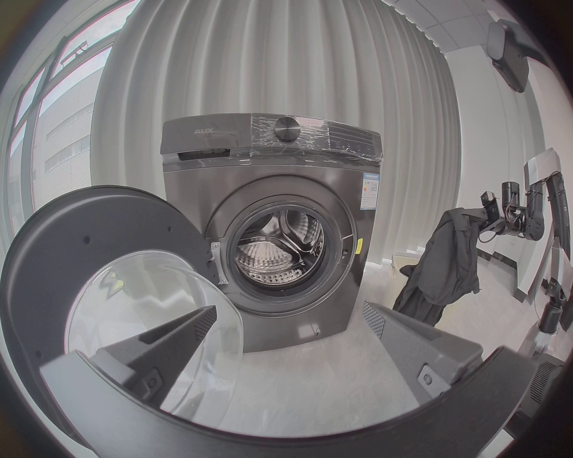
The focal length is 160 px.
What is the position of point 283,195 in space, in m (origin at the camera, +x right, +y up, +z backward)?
(-0.006, 0.082, -0.377)

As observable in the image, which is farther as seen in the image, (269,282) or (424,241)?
(424,241)

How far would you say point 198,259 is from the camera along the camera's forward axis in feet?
0.934

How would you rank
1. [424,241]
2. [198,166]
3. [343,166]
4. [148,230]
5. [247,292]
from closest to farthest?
[148,230]
[198,166]
[343,166]
[247,292]
[424,241]

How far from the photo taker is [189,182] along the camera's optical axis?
1.005 ft

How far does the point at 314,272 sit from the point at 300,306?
12.9 cm

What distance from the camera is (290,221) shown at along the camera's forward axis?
0.711 meters

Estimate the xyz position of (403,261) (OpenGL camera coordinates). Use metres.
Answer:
(0.622, -0.174, -0.690)

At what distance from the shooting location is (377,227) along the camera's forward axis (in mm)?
1106

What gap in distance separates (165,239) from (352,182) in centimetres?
44.0

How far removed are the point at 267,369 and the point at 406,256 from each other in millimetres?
840

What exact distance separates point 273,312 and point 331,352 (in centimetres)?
34.9

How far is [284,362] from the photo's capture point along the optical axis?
51.1 centimetres

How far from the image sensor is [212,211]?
0.344m

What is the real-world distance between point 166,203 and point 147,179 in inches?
24.33

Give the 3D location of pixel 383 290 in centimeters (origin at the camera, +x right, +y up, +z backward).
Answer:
(66.3, -42.1, -90.4)

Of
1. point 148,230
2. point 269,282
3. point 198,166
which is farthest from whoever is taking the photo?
point 269,282

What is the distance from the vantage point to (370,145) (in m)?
0.369

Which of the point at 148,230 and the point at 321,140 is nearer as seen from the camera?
the point at 148,230

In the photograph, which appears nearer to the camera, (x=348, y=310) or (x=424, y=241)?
(x=348, y=310)

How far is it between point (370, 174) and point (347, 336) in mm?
709

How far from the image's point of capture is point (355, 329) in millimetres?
652

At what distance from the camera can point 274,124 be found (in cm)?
30.8
